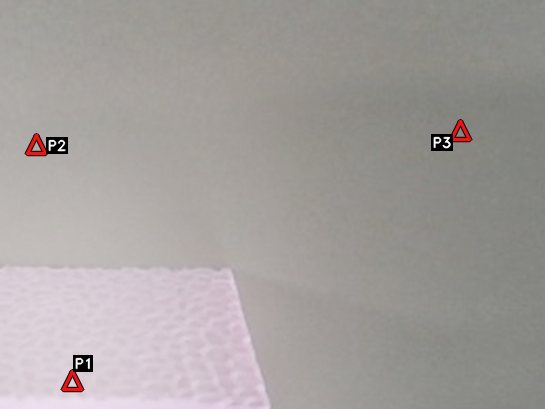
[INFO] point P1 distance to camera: 13 cm
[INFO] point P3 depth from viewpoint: 17 cm
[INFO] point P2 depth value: 16 cm
